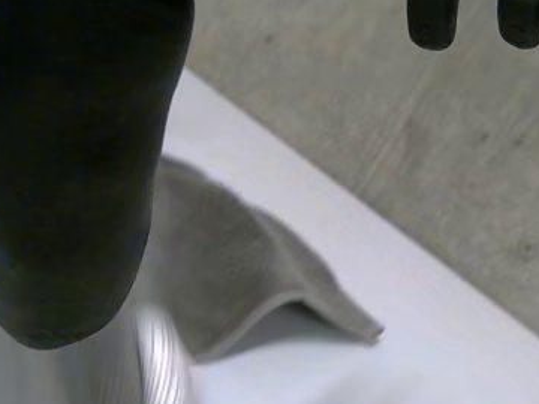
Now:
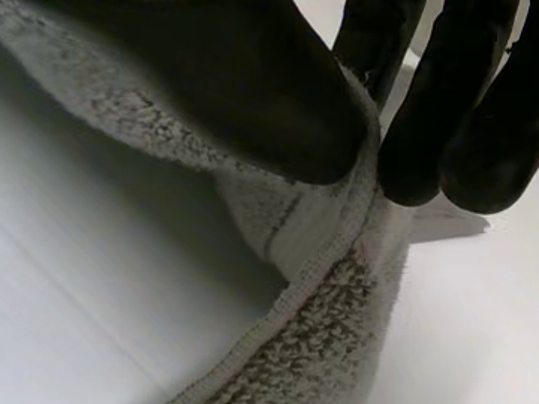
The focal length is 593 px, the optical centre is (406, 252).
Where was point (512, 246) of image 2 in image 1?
out of view
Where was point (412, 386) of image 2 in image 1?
out of view
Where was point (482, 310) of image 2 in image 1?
out of view
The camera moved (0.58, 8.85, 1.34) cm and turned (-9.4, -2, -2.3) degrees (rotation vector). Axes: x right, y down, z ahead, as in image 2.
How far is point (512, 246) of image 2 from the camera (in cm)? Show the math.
Match in image 1: out of view, so can't triangulate
Estimated depth ≈ 48.4 cm
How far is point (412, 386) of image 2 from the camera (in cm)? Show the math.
Match in image 1: out of view, so can't triangulate
Estimated depth ≈ 30.9 cm
